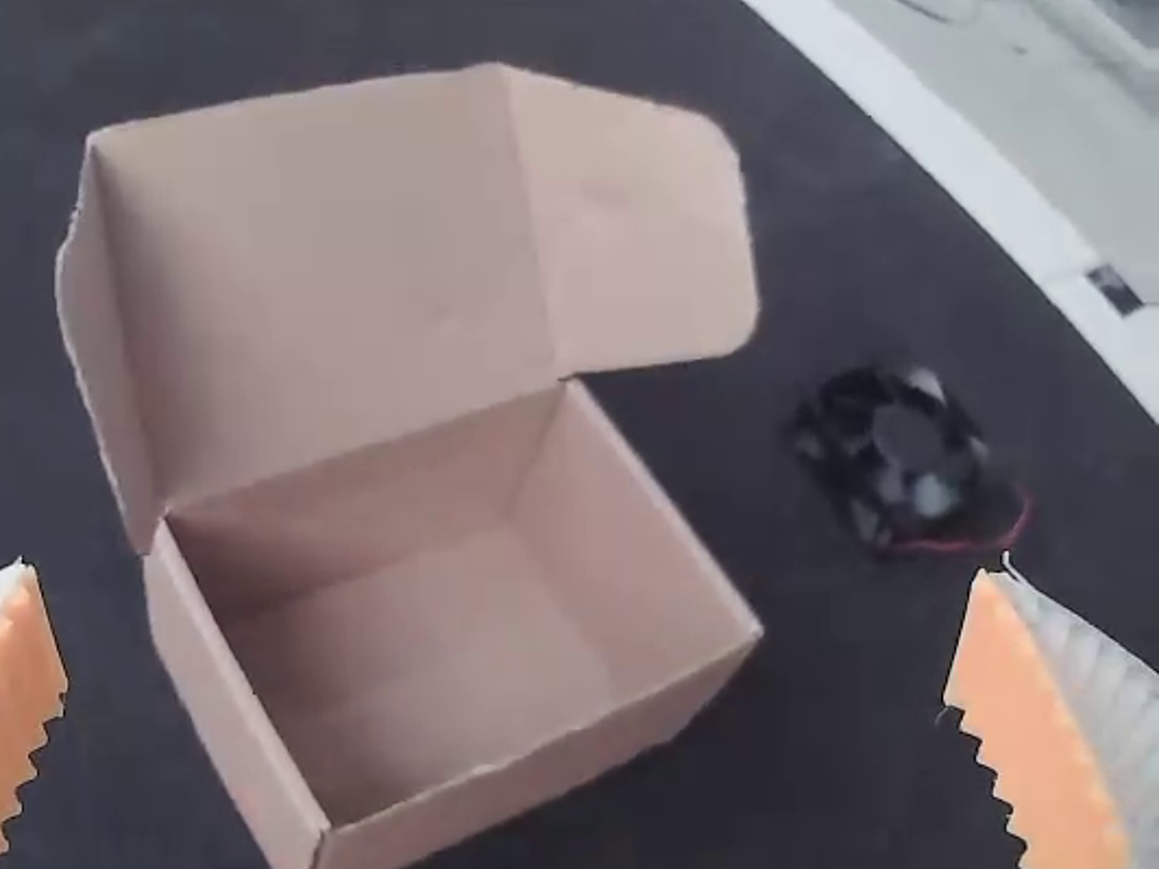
Q: Suppose the right side of the image were blacked out. Would the lid be hidden?
A: no
Q: Which way should the camera pan to push the lid out of the frame as quickly as possible: left or right?
A: right
